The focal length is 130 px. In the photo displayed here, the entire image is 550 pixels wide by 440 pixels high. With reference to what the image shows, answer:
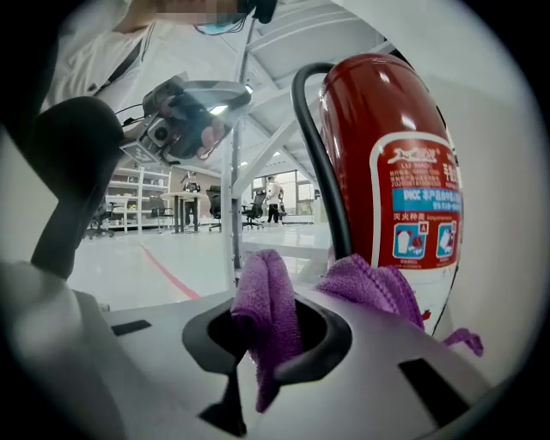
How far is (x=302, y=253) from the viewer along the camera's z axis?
265 mm

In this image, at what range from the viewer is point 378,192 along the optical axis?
66 millimetres

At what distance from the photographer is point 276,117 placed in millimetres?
381

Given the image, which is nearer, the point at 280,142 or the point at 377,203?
the point at 377,203

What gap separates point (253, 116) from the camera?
1.198 feet

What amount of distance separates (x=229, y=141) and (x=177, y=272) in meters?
0.620

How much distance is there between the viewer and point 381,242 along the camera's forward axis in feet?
0.216

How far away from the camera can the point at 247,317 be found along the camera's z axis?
0.202ft

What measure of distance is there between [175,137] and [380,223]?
239mm

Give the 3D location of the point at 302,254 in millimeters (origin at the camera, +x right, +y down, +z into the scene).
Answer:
(60, 69, 265)

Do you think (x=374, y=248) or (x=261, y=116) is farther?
(x=261, y=116)

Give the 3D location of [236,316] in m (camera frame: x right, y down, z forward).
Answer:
(-0.021, 0.053, 0.062)

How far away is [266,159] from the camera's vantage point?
0.878 feet

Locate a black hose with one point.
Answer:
[311,155]

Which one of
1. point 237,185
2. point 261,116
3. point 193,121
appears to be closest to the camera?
point 193,121

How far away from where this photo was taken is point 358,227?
88 millimetres

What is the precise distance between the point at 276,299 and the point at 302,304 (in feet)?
0.057

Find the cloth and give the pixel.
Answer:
(267,311)
